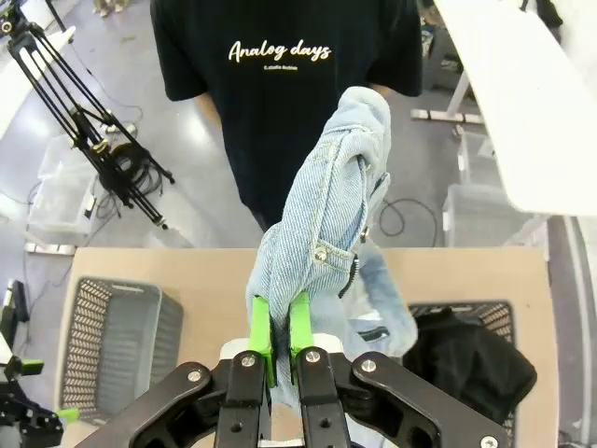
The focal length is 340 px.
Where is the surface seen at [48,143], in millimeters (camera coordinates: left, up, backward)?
(2126, 760, -2268)

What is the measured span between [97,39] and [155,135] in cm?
201.6

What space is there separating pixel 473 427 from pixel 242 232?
1.703 meters

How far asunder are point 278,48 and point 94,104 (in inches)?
51.50

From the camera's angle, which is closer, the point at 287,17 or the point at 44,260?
the point at 287,17

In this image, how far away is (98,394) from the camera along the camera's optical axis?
62.0 centimetres

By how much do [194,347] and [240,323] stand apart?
0.370 ft

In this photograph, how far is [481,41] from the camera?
1021mm

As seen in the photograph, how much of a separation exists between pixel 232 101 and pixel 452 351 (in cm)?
51.5

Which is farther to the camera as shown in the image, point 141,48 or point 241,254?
point 141,48

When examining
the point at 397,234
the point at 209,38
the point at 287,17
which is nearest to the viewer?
the point at 287,17

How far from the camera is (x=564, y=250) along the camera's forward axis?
153.6 cm

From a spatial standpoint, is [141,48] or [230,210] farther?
[141,48]

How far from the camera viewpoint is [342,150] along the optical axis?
12.8cm

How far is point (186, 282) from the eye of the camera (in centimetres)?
72.0

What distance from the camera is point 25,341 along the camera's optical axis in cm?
157.4

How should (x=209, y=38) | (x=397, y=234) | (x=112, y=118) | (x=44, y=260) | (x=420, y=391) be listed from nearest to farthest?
(x=420, y=391) < (x=209, y=38) < (x=112, y=118) < (x=397, y=234) < (x=44, y=260)

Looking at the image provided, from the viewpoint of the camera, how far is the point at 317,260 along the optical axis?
12.6cm

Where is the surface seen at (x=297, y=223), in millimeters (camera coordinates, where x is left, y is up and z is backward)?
(0, 3, -124)

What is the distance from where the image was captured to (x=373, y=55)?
466mm

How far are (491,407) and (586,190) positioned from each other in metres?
0.743

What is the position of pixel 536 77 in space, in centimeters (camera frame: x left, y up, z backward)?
(-88.5, 57.5, -93.6)

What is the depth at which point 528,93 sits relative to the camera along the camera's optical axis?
89.9 centimetres
